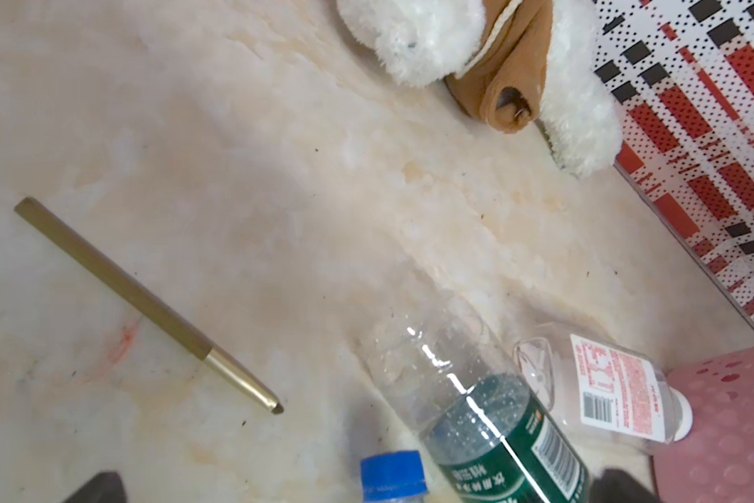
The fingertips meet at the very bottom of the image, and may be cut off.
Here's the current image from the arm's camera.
The side-to-side move that centers the gripper on the blue cap is fifteen millimetres right.
In the pointing direction, the distance still to close between the jaws and the blue cap is eighty-seven millimetres.
